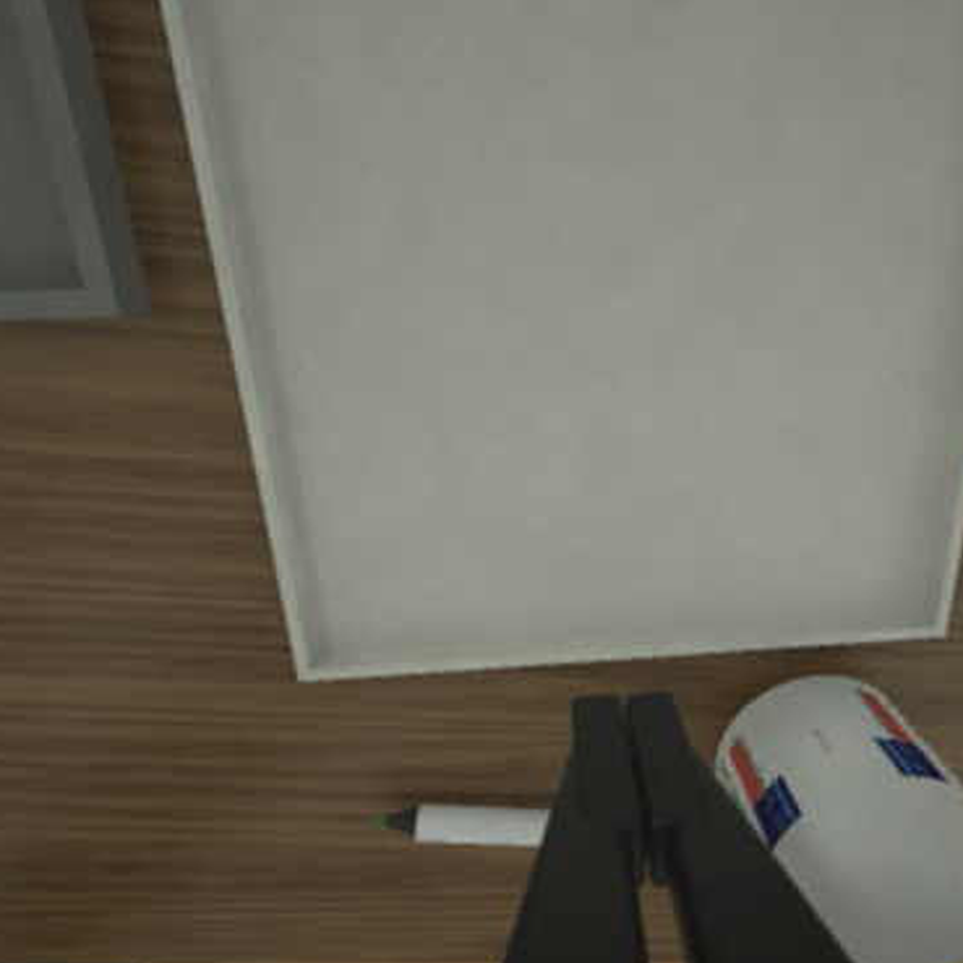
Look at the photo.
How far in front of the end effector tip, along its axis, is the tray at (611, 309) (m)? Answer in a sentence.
Only counting the approach direction, the tray at (611, 309) is forward of the fingertip plane by 0.096 m.
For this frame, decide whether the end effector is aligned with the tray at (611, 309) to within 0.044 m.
No.
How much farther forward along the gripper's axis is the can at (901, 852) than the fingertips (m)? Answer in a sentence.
In the pointing direction, the distance still to close between the jaws and the can at (901, 852) is 0.029 m.
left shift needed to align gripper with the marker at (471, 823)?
Yes.
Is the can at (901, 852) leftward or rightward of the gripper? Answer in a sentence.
The lateral correction needed for the can at (901, 852) is to the right.
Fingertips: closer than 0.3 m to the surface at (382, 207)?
Yes.
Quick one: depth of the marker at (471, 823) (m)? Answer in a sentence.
The marker at (471, 823) appears at a camera distance of 0.236 m.
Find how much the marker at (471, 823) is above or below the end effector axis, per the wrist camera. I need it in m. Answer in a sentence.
The up/down offset of the marker at (471, 823) from the tool axis, in the tool frame, is 0.112 m down.
